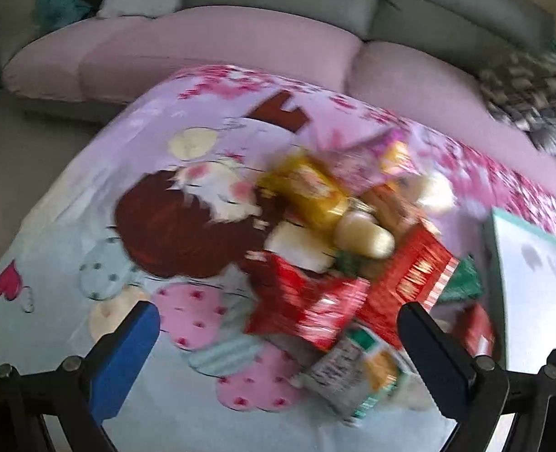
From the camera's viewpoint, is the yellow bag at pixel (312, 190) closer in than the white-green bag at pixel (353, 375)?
No.
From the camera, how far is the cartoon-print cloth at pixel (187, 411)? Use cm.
16.8 cm.
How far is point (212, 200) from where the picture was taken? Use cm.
27.7 cm.
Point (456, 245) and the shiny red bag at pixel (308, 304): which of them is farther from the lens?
Point (456, 245).
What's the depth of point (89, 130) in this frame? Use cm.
85.4 cm.
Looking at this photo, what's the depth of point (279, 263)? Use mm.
202 mm.
